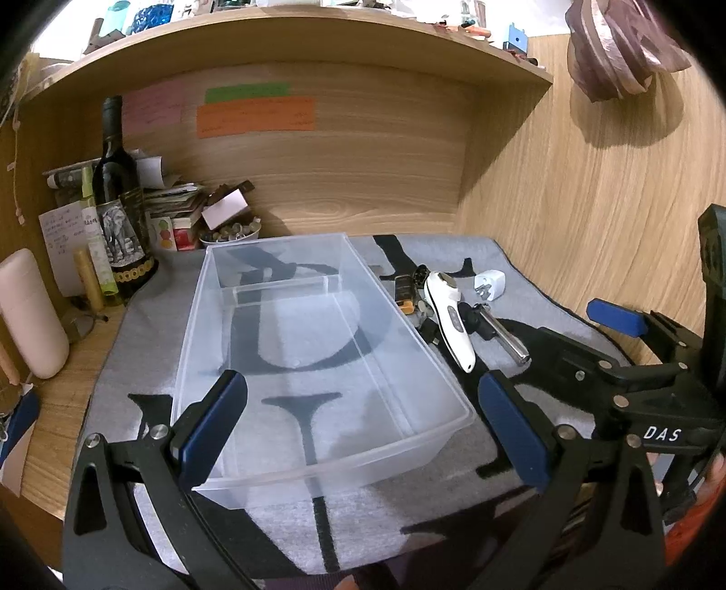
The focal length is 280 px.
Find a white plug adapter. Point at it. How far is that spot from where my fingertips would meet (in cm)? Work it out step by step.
Where the fingertips would meet: pixel (361, 366), depth: about 13.1 cm
White plug adapter: pixel (488, 282), depth: about 36.1 cm
Forward = object depth - fingertip depth = 36.1 - 13.1 = 23.0 cm
Right of the fingertips: about 17.6 cm
Down from the fingertips: about -5.1 cm
Straight-line distance = sqrt(forward^2 + right^2 + down^2) = sqrt(23.0^2 + 17.6^2 + (-5.1)^2) = 29.4 cm
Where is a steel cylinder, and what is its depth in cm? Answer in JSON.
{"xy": [506, 336], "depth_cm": 28.8}
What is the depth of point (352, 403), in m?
0.216
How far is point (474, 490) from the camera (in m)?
0.148
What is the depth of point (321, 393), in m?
0.222
